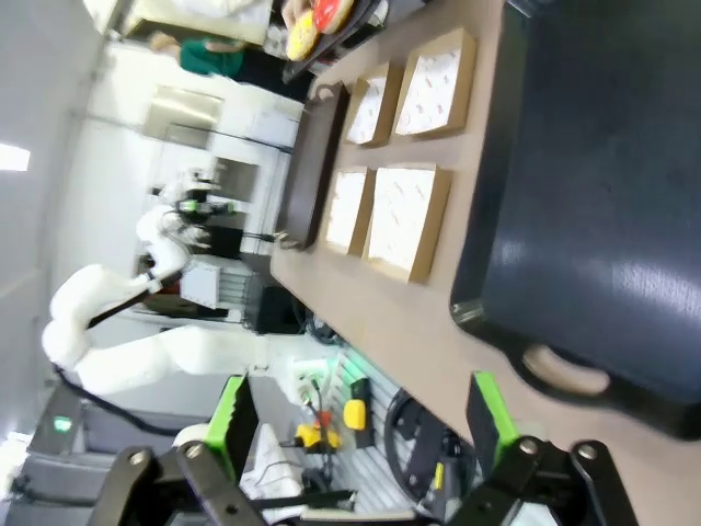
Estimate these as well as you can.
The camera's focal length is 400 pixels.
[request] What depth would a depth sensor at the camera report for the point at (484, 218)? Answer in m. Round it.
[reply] 0.4
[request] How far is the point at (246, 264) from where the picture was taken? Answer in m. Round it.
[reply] 2.2
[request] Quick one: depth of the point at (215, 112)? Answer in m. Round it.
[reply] 3.8
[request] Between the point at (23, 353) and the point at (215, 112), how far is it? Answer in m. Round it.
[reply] 3.2
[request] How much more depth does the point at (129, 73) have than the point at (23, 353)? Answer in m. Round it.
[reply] 0.6
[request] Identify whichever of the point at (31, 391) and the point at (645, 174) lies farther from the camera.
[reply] point at (31, 391)
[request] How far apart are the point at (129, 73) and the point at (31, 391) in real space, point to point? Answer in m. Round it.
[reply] 3.5
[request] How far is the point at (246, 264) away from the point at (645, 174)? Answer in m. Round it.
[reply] 2.1
